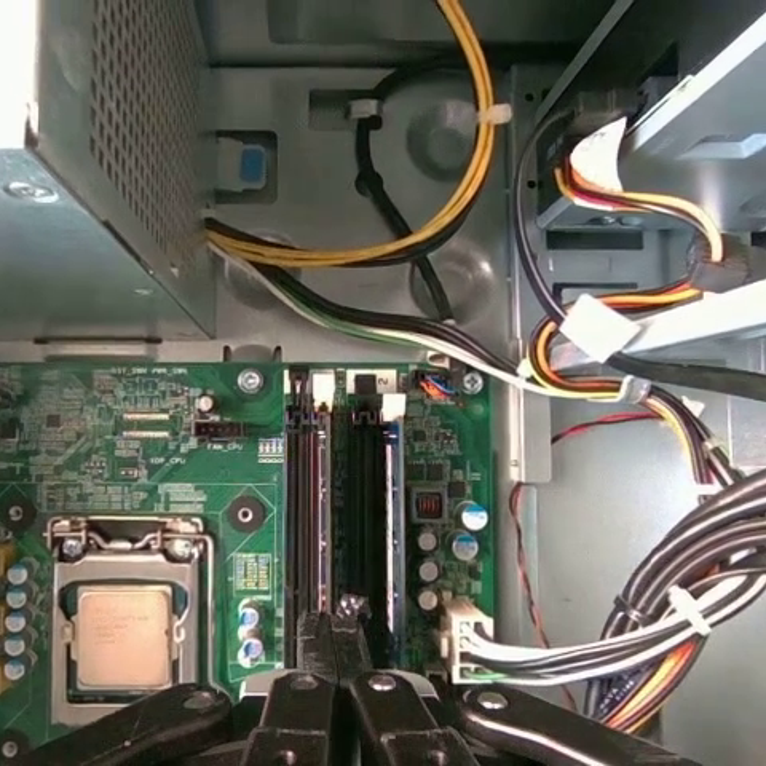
As far as I can tell, the motherboard @ 118,477 is 20.6 cm from the camera.
The bare processor socket @ 122,626 is approximately 3.1 cm in width.
The depth at the bare processor socket @ 122,626 is 19.8 cm.
